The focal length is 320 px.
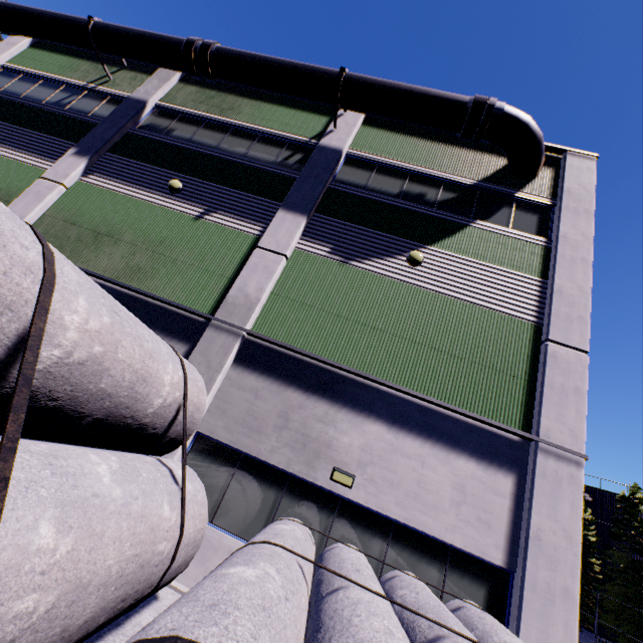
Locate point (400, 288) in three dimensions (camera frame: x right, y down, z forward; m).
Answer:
(2.17, -0.90, 8.84)

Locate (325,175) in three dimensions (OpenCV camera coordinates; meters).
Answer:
(0.12, -4.78, 10.52)

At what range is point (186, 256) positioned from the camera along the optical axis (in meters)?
9.40

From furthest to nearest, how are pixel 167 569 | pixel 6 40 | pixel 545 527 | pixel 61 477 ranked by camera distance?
pixel 6 40 > pixel 545 527 > pixel 167 569 > pixel 61 477

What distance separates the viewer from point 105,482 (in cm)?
341

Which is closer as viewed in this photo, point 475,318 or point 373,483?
point 373,483

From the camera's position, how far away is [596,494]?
32938 mm

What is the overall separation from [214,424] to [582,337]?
9.09 meters

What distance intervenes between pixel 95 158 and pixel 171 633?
1401 cm

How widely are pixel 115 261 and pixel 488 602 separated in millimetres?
11959

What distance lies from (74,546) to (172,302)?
6445 mm

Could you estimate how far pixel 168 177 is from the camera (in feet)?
35.7

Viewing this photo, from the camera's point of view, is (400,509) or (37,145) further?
(37,145)

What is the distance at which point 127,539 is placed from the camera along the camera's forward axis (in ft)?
11.2

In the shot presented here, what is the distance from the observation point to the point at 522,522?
6383mm

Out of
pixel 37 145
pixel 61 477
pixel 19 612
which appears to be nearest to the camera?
pixel 19 612

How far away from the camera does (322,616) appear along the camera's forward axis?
10.0ft

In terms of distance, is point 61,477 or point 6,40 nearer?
point 61,477

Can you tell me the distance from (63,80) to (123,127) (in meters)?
4.88

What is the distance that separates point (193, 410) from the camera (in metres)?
6.05

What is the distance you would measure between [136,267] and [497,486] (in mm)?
10610

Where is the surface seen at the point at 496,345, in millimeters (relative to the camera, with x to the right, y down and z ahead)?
(4405, 593, 8078)

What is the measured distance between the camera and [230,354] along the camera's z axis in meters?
7.83
